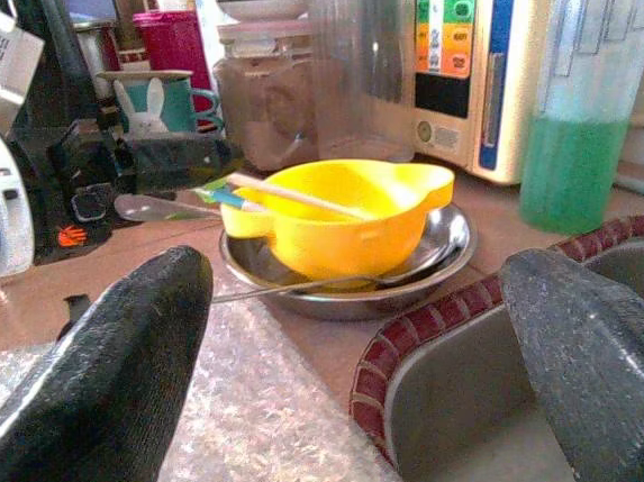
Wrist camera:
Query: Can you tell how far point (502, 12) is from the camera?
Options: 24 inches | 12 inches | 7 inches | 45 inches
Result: 12 inches
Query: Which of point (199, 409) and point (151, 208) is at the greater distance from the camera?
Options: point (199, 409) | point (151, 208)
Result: point (151, 208)
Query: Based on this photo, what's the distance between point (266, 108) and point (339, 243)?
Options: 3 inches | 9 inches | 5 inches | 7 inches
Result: 9 inches
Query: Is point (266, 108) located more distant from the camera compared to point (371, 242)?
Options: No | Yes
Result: Yes
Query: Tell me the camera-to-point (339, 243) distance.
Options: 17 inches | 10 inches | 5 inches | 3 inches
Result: 10 inches
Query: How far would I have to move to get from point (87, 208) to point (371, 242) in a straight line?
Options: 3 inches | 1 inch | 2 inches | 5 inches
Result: 5 inches
